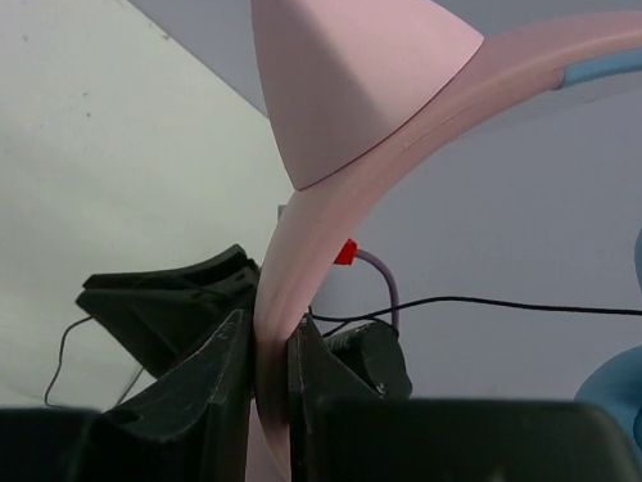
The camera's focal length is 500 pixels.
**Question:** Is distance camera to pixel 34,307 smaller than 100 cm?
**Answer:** yes

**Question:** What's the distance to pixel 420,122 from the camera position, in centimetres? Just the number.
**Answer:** 10.0

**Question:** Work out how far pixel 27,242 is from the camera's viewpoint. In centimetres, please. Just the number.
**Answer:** 53.9

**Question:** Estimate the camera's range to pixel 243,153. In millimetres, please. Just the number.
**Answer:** 893

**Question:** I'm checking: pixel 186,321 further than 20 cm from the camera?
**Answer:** yes

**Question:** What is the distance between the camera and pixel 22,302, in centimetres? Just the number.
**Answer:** 52.2

